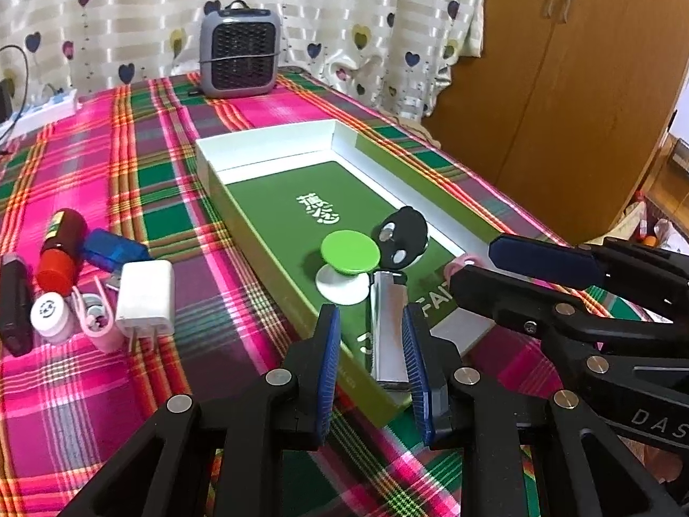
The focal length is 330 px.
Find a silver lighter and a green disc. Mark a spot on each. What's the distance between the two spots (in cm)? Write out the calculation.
Silver lighter: pixel (388, 300), depth ≈ 18.6 cm
Green disc: pixel (349, 252), depth ≈ 18.2 cm
Offset across the image ≈ 3.6 cm
Depth offset = 18.6 − 18.2 = 0.4 cm
Total distance = √(offset across the image² + depth offset²) = √(3.6² + 0.4²) = 3.6 cm
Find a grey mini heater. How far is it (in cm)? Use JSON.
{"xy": [239, 40], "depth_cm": 37.4}
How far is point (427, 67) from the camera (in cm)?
93.7
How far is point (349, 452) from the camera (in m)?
0.12
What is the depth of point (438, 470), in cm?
12.2
